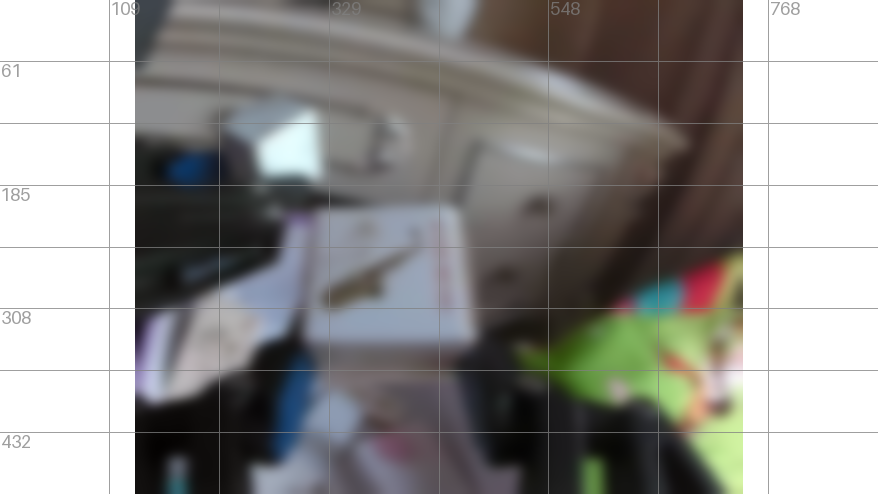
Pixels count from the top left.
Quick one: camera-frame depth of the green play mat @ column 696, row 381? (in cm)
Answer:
31.8 centimeters
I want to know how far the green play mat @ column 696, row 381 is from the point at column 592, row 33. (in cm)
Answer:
77.6 centimeters
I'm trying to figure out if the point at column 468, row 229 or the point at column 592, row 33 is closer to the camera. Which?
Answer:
the point at column 468, row 229
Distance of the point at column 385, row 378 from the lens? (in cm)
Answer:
11.3 centimeters
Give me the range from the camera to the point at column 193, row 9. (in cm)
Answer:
25.2 centimeters
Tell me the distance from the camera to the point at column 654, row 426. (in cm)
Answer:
6.8 centimeters
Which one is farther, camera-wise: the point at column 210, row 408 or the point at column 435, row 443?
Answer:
the point at column 435, row 443
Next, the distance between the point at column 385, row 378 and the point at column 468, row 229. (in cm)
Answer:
35.9 centimeters
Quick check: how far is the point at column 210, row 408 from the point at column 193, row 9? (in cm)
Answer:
36.1 centimeters
